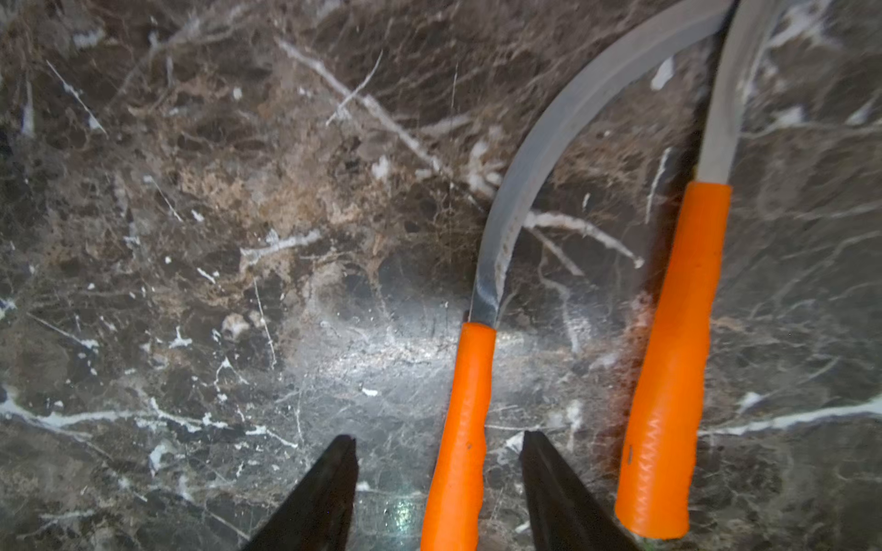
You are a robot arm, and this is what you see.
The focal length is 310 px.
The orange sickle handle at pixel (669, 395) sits one hundred millimetres from the gripper's fingertips.
